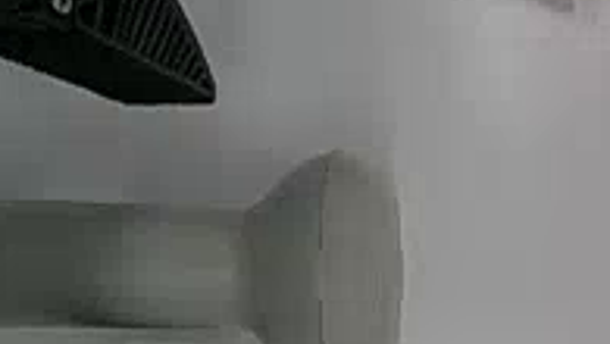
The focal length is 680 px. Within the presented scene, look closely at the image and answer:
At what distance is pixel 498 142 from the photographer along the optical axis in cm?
27.7

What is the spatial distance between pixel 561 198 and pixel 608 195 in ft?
0.094

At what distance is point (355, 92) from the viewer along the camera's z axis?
0.847 ft

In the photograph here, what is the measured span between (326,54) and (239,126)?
0.045m

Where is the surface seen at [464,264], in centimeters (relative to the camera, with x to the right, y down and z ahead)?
(6.3, 3.6, 26.0)

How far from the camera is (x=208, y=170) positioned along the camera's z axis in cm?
23.4

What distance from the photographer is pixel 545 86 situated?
0.957 ft

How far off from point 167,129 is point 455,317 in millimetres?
124

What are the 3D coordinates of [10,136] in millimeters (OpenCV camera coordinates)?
(-82, -10, 216)

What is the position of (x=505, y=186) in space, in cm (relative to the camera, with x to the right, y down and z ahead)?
(8.3, 0.6, 27.4)

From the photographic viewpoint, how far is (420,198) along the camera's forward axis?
259 millimetres

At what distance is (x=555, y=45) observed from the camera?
0.298 metres

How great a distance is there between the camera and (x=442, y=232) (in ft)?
0.853

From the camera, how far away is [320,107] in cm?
25.2

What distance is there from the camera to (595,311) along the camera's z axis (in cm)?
27.8
